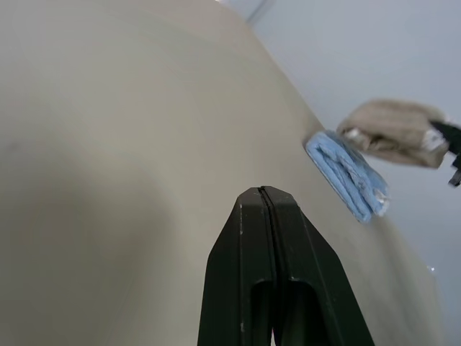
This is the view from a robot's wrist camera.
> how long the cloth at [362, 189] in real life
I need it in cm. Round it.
I'd guess 18 centimeters.
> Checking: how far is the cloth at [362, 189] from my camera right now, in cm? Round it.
50 centimeters, roughly.
